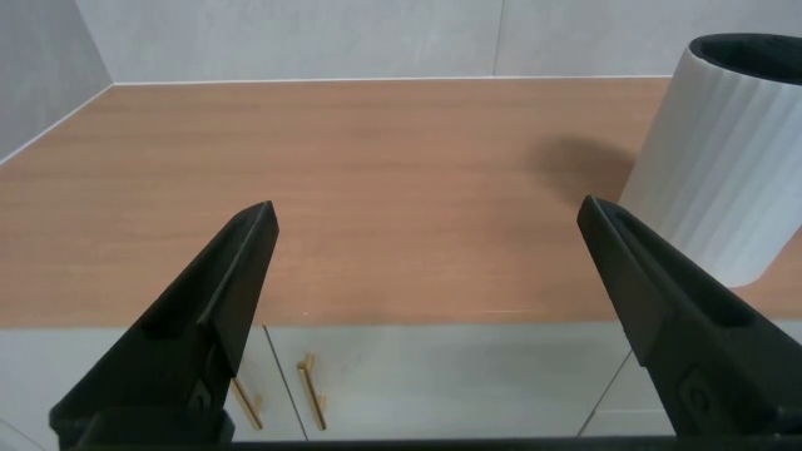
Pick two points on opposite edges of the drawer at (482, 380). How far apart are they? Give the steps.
True size ≈ 37.3 cm
Endpoints: (287, 384), (610, 379)
Size in the image = √((610 - 287)² + (384 - 379)²) = 323 px
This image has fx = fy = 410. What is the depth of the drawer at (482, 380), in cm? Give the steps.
Distance from the camera = focal length × true size / size in the image = 410 × 37.3 / 323 = 47.3 cm
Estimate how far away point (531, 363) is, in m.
0.43
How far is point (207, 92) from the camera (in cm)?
76.7
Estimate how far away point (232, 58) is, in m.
0.78
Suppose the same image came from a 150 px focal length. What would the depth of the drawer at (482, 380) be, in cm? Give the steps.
Distance from the camera = focal length × true size / size in the image = 150 × 37.3 / 323 = 17.3 cm
